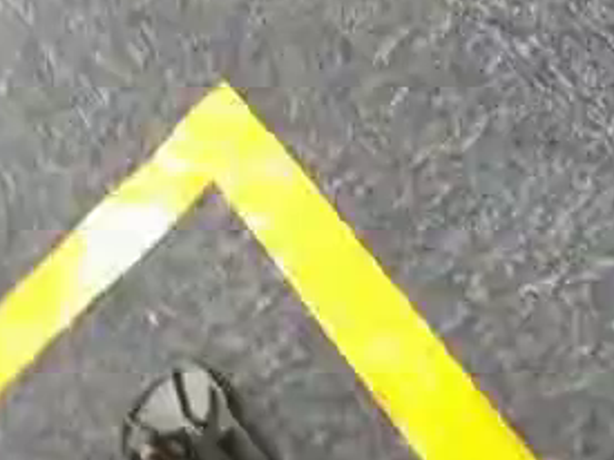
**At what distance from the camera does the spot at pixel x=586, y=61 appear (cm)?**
46.4 cm

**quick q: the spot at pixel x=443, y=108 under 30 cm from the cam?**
no

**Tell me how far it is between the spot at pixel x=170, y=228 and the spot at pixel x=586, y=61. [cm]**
24.7 cm

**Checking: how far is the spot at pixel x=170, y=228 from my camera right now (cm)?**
56.5 cm

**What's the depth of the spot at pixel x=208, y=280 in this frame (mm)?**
549 mm

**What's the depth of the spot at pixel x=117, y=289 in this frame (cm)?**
57.8 cm

